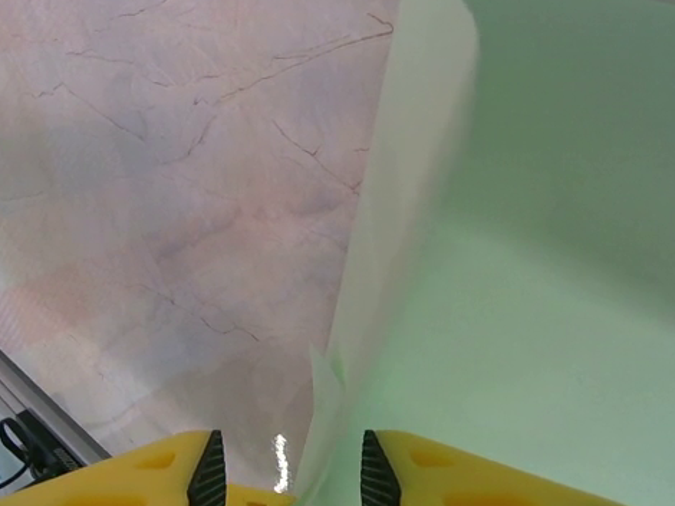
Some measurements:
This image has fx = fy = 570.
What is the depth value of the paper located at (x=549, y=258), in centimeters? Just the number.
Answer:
11.8
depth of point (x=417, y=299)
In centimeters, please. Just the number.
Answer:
13.9
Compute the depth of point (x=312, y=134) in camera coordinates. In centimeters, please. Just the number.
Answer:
14.7
